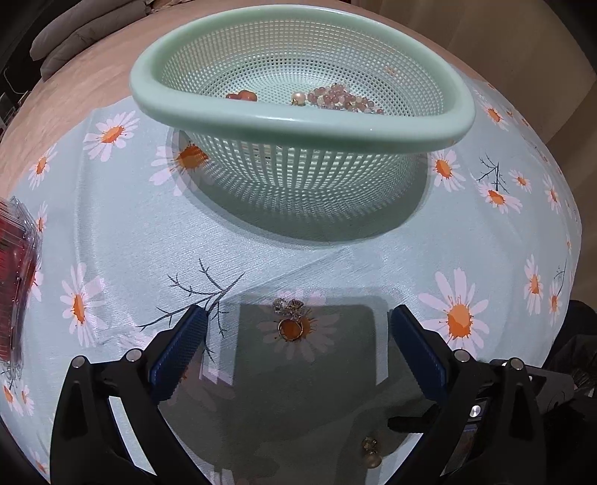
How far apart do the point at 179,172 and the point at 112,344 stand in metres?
0.117

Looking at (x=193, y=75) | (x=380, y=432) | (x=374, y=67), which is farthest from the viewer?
(x=374, y=67)

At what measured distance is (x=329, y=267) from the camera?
0.125 meters

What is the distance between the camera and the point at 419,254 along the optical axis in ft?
0.434

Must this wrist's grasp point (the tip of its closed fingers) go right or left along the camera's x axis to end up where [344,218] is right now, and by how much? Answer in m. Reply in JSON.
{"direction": "right", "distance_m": 0.029}

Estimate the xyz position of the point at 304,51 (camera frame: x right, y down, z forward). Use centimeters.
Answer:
(0.7, -18.9, 16.9)

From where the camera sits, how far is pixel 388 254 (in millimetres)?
131

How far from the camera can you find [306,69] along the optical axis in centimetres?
18.3

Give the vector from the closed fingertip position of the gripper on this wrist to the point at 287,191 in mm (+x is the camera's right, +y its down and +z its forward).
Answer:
(-6, -66, 6)

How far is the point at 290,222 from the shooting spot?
131mm

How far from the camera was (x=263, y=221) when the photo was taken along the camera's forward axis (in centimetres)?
12.9

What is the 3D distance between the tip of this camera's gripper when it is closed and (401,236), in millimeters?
77

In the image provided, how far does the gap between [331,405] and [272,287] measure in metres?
0.071

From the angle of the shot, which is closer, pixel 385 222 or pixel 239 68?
pixel 385 222

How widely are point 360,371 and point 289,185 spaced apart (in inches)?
4.21

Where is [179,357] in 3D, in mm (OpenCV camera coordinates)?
(-49, 47, 77)

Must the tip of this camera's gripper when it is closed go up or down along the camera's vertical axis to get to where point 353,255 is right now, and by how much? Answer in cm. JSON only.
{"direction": "up", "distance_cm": 2.8}

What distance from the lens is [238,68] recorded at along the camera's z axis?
0.164m

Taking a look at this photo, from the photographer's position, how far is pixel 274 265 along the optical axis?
12.2 cm

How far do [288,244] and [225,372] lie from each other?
77 millimetres

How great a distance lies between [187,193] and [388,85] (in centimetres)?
18.8

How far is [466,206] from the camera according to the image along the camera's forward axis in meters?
0.154

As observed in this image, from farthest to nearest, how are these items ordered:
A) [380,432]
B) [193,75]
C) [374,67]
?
1. [374,67]
2. [193,75]
3. [380,432]

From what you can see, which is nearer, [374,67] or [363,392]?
[363,392]

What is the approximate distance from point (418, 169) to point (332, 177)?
0.100 metres

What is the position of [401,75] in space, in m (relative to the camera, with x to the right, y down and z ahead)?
(0.088, -0.141, 0.142)

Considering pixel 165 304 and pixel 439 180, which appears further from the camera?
pixel 439 180
